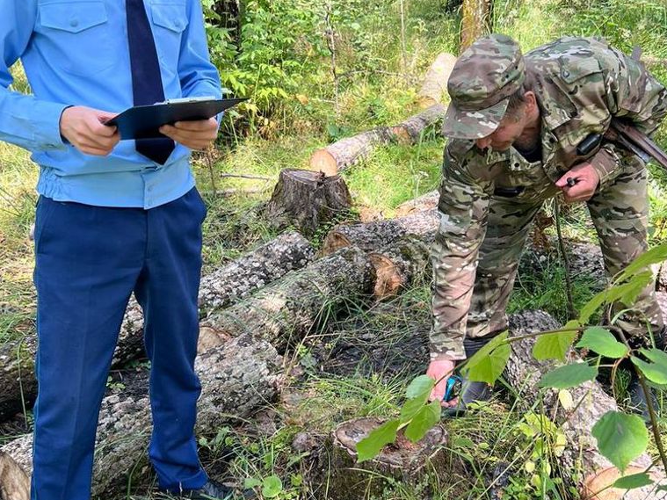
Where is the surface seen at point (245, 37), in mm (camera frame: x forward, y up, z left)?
(5924, 1922, 794)

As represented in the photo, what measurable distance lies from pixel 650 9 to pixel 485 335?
19.3ft

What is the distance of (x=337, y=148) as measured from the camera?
5.82 metres

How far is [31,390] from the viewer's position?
3073 millimetres

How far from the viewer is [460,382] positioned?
2.97 m

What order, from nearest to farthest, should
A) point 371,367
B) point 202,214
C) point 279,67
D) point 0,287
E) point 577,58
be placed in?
point 202,214 < point 577,58 < point 371,367 < point 0,287 < point 279,67

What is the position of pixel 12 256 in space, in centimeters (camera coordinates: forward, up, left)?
(451, -4, 221)

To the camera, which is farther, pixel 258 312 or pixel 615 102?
pixel 258 312

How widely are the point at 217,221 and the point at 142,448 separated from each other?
8.37 ft

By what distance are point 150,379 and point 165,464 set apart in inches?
14.0

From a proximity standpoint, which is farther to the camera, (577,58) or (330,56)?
(330,56)

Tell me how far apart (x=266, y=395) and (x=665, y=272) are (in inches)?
88.0

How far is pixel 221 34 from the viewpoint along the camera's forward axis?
5.66m

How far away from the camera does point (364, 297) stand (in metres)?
3.94

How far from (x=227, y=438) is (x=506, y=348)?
1.96 m

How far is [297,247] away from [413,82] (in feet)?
13.3

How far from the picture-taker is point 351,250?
157 inches

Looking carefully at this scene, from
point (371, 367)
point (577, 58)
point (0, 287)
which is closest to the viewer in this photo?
point (577, 58)

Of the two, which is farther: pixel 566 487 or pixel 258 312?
pixel 258 312

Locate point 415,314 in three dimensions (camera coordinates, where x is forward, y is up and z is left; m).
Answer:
(3.74, -0.37, -0.47)

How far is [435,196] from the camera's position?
4.92m

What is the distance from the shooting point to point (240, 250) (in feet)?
14.9

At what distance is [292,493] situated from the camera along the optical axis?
2390 mm
